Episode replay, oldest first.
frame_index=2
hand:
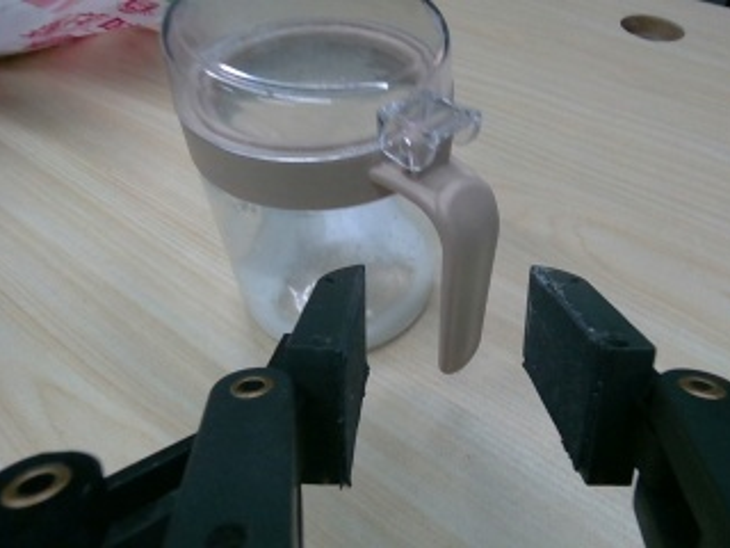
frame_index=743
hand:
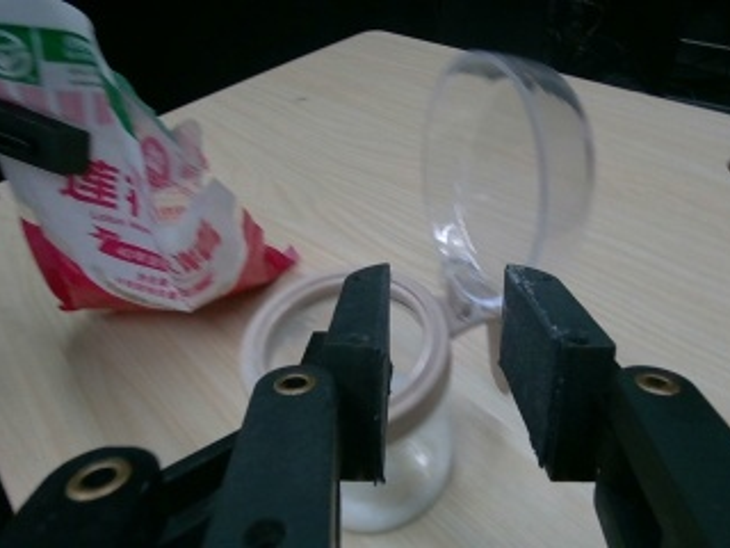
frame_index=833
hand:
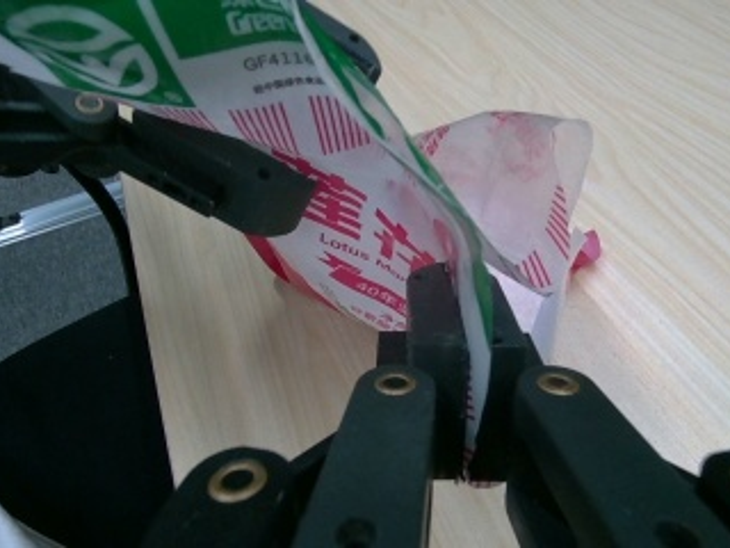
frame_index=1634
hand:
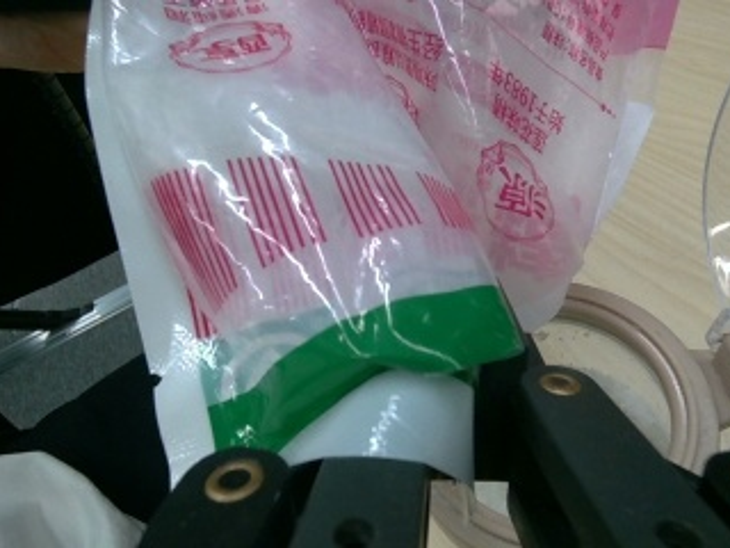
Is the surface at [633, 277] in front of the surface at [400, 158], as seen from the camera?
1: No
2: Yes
1
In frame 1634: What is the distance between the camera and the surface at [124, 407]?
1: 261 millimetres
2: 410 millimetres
2
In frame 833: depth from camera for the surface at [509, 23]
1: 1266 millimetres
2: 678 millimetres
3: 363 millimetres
3
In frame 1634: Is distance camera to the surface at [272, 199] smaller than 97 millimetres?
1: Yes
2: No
1
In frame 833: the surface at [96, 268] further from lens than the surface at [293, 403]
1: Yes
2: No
1
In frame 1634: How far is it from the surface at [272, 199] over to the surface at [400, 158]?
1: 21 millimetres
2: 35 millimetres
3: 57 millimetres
1
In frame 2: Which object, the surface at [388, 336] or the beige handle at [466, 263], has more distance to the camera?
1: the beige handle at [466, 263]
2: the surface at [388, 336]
2
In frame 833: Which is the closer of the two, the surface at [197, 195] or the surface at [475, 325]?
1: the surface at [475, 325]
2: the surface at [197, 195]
1
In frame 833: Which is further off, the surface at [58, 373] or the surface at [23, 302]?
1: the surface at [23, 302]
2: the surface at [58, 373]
1
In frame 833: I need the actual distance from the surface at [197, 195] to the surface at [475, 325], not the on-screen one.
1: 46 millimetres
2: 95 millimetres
2
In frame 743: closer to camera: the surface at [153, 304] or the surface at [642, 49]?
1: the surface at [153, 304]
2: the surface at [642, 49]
1
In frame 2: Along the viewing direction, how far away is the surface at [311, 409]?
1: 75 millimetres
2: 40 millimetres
1
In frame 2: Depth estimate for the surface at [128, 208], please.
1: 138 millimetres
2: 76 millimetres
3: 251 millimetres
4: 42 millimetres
3
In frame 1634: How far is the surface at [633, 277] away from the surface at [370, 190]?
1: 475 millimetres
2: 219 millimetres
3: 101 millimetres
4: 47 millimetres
2
